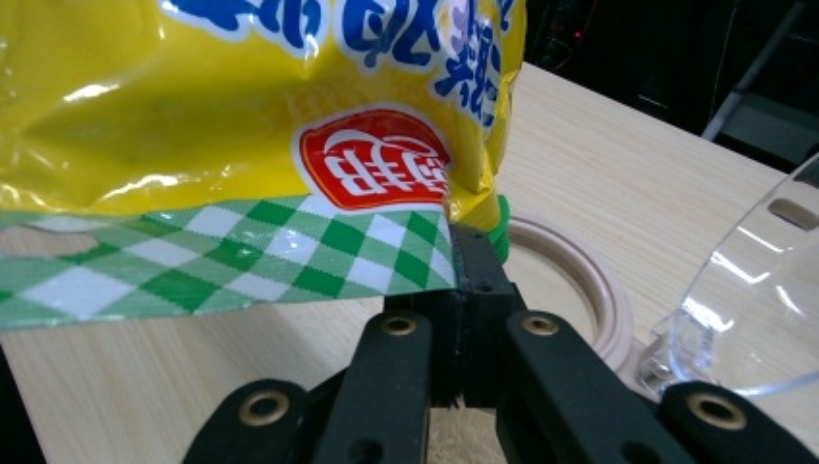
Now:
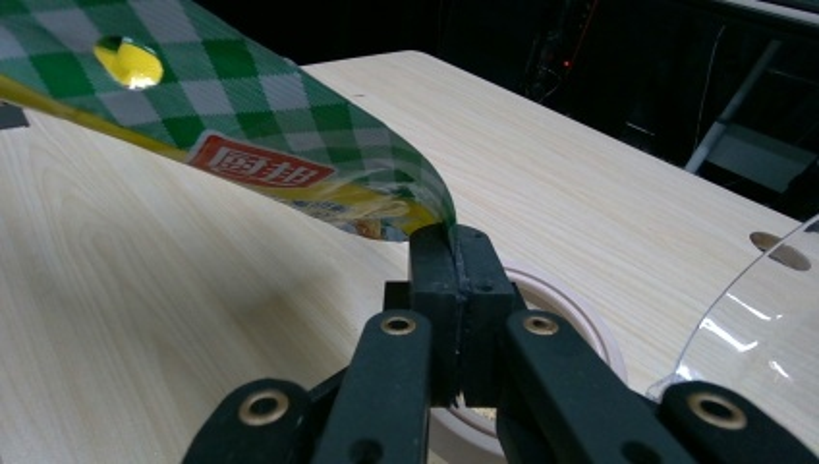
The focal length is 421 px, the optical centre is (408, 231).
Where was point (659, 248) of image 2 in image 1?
[669, 212]
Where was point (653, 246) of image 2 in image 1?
[663, 210]
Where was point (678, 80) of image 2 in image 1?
[694, 49]
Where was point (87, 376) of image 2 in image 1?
[108, 330]
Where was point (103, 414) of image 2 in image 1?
[125, 365]
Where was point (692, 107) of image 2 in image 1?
[707, 77]
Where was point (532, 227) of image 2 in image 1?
[540, 191]
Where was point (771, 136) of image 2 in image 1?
[790, 105]
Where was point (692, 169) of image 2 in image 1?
[706, 141]
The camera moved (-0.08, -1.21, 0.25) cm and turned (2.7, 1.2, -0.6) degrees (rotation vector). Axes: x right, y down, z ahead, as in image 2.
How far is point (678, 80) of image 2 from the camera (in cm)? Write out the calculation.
Match in image 1: (694, 49)
Lens distortion: small
With the camera's turn undone = (694, 49) rotated by (-2.7, -1.2, 0.6) degrees = (678, 77)
Disparity in y = 77 - 80 = -3 px, too small to triangulate
Estimated depth ≈ 165.2 cm
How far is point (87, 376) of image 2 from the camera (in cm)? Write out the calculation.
Match in image 1: (108, 330)
Lens distortion: small
With the camera's turn undone = (108, 330) rotated by (-2.7, -1.2, 0.6) degrees = (90, 350)
Disparity in y = 350 - 376 = -26 px
Pixels from centre = 350 - 231 = 119 px
Depth = (focal length * move down - pixels from centre * move ahead) / disparity = (421 * (-1.21) - 119 * 0.25) / (-26) = (-509.41 - 29.75) / (-26) = -539.16 / (-26) = 20.7 cm
